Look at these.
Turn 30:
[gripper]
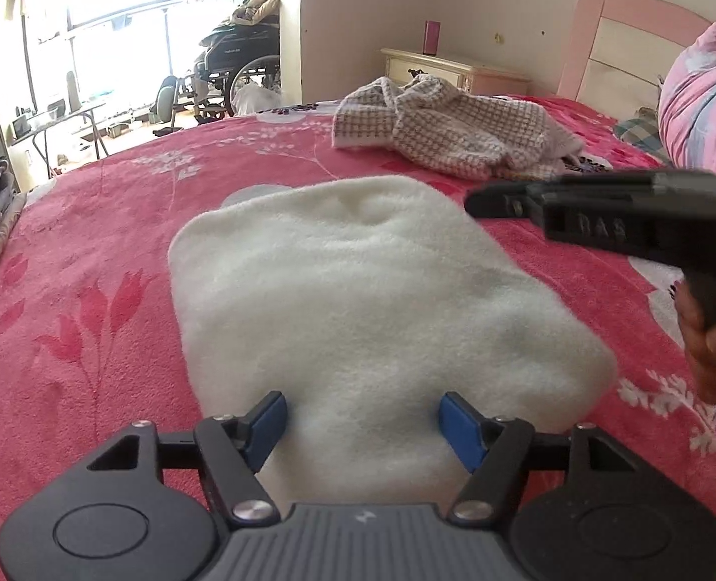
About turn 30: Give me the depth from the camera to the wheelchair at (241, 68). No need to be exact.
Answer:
176 centimetres
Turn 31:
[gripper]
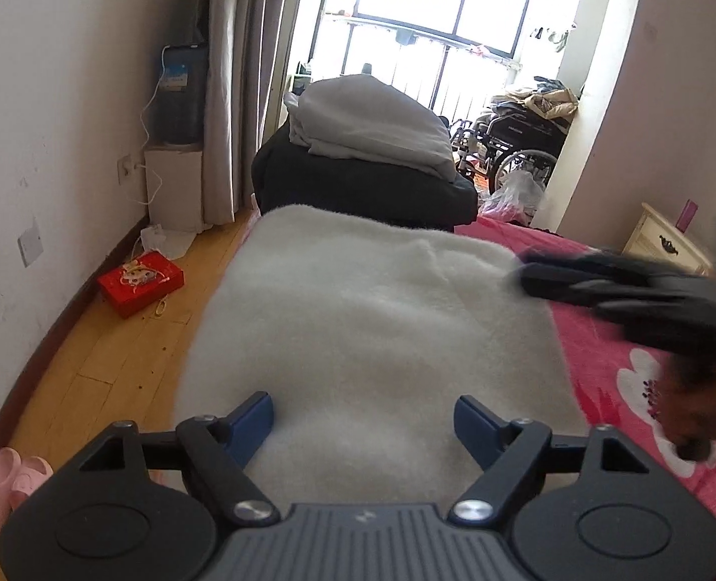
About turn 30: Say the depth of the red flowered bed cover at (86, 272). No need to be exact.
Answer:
33 centimetres
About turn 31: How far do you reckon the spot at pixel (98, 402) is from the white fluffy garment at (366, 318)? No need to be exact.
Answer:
92 centimetres
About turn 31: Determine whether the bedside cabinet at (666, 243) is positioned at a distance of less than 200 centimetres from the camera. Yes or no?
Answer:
yes
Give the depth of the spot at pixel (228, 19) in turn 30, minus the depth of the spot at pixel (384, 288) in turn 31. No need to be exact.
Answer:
138 centimetres
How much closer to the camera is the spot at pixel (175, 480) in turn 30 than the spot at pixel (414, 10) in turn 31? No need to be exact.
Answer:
236 centimetres
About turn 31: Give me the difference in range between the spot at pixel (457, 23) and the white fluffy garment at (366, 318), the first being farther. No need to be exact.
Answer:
237 centimetres
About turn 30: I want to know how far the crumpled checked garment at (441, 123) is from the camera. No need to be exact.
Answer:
53 centimetres
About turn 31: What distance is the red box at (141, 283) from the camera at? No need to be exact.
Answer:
107 centimetres
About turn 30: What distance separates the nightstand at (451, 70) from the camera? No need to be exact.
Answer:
120 centimetres
